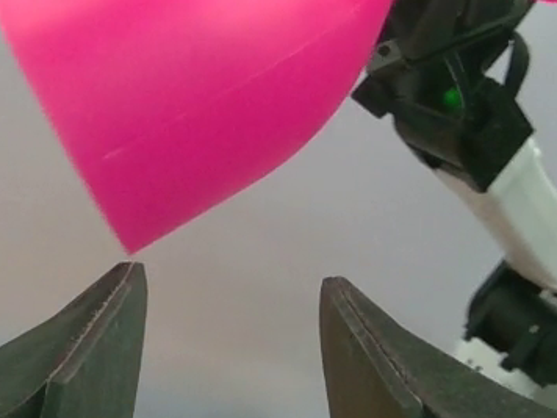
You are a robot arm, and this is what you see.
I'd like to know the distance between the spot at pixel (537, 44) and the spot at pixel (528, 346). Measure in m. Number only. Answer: 0.390
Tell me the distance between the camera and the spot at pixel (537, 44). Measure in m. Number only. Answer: 0.807
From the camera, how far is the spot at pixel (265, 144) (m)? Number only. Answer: 0.179
